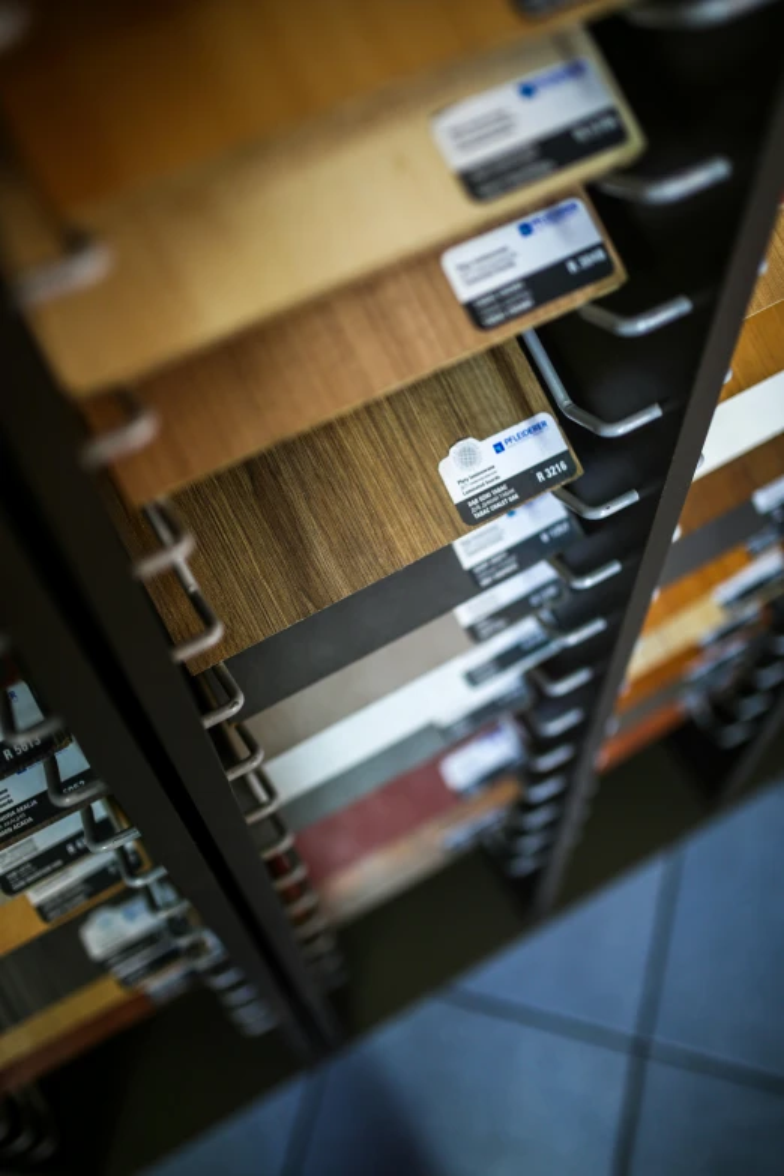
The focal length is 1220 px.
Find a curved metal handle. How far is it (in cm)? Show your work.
Pixel: (583, 412)
Edges: (523, 338), (633, 431)
Apparent span = sqrt((633 - 523)^2 + (431 - 338)^2) = 144 px
True span ≈ 8.8 cm
Depth = focal length * true span / apparent span = 1220 * 8.8 / 144 = 74.6 cm
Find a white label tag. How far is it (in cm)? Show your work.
Pixel: (527, 128)
Edges: (443, 156), (612, 98)
Apparent span = sqrt((612 - 443)^2 + (156 - 98)^2) = 179 px
True span ≈ 8.6 cm
Depth = focal length * true span / apparent span = 1220 * 8.6 / 179 = 58.6 cm
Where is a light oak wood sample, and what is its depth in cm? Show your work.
Pixel: (308, 371)
Edges: (96, 430), (610, 245)
Apparent span = sqrt((610 - 96)^2 + (430 - 245)^2) = 546 px
True span ≈ 28.0 cm
Depth = focal length * true span / apparent span = 1220 * 28.0 / 546 = 62.6 cm
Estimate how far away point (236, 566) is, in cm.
73.0
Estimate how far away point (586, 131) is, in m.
0.595
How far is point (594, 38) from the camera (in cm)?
62.2
